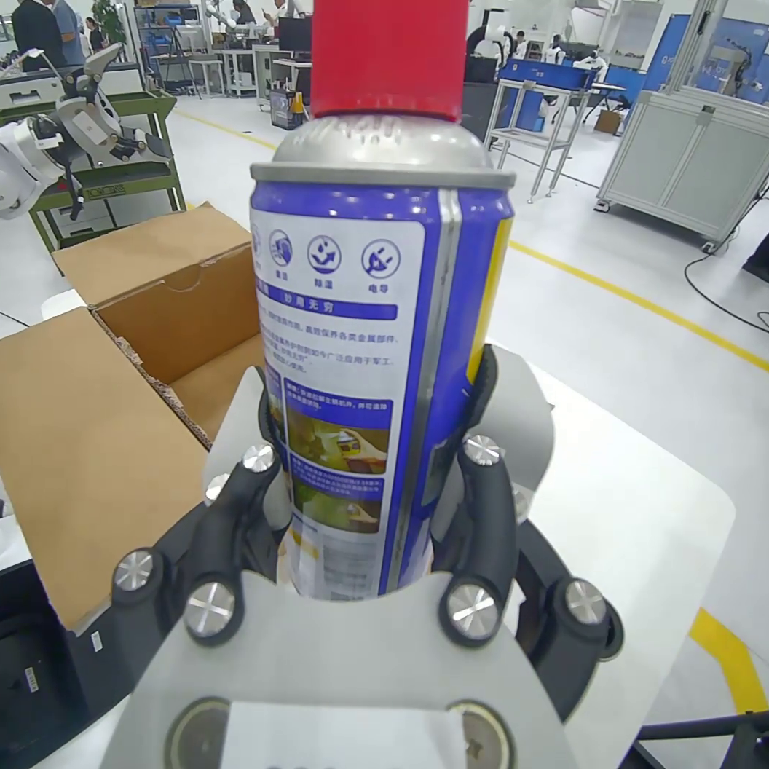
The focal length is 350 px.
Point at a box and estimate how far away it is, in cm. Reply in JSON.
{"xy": [104, 404], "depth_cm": 27.9}
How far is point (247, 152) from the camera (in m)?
3.325
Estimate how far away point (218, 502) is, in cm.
7.9
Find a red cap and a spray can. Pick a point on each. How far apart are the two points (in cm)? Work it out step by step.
Red cap: at (379, 54), depth ~ 6.5 cm
Spray can: at (379, 217), depth ~ 6.4 cm
Difference in the image plane ~ 3.4 cm
Depth difference = 6.5 - 6.4 = 0.1 cm
Straight-line distance = sqrt(difference in the image plane**2 + depth difference**2) = sqrt(3.4**2 + 0.1**2) = 3.4 cm
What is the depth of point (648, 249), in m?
2.348
